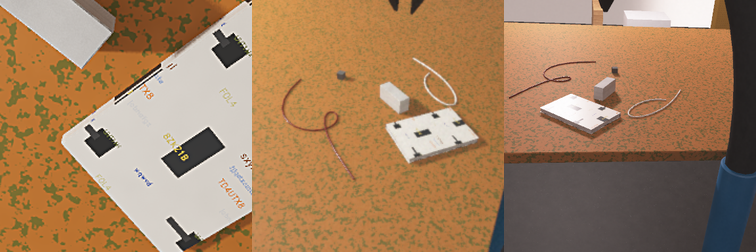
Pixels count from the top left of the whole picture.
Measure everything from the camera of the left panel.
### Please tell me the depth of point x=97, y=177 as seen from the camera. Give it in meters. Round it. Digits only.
0.36

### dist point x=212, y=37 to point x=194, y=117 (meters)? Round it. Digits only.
0.06

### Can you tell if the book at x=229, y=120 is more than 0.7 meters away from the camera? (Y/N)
N.

